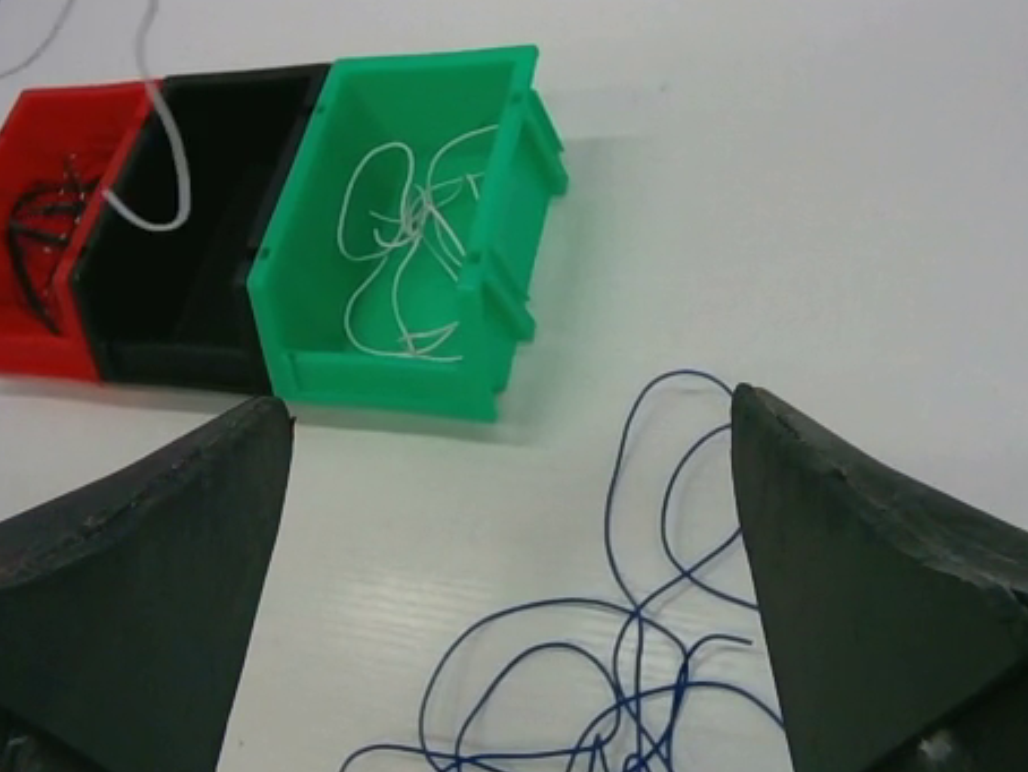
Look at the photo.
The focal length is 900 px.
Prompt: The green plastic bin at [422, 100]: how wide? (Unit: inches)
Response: approximately 5 in

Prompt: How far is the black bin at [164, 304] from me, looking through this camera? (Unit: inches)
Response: approximately 21 in

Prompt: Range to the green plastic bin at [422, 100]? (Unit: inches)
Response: approximately 19 in

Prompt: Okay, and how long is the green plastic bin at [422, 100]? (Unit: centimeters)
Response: approximately 18 cm

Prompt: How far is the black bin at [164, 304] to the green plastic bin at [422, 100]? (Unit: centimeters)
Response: approximately 20 cm

